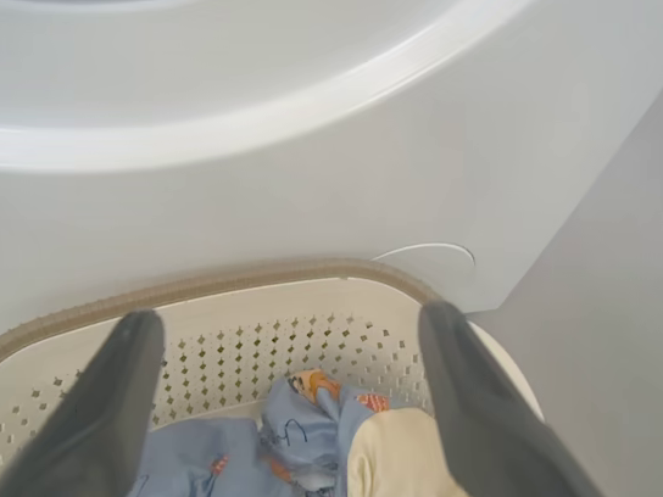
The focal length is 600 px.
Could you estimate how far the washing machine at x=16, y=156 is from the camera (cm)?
26.6 cm.
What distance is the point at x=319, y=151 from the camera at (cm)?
30.4 cm.
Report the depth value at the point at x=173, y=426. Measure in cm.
38.6 cm.
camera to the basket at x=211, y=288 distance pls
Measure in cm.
35.0 cm.
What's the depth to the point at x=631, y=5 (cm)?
27.9 cm.
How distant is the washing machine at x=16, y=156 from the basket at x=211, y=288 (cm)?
12.9 cm.
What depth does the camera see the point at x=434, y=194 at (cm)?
35.8 cm.
